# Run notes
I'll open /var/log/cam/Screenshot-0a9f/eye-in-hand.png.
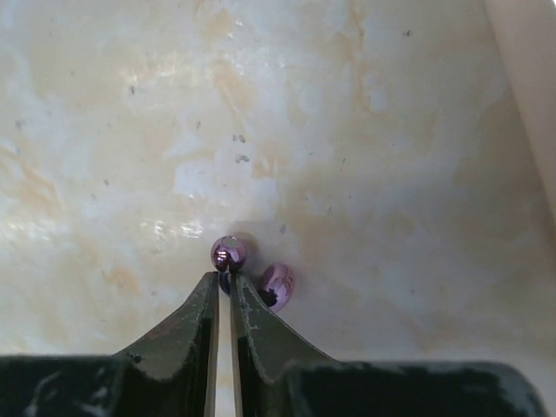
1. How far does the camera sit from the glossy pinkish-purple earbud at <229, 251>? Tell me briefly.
Along the camera's viewing axis, the glossy pinkish-purple earbud at <229, 251> is 15 centimeters out.
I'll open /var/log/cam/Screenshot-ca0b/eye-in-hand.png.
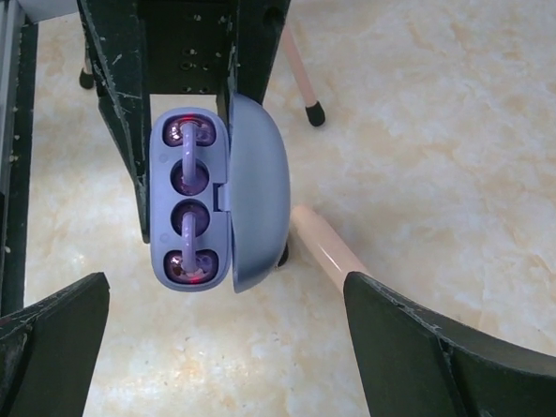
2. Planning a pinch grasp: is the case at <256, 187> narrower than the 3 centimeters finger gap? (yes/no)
No
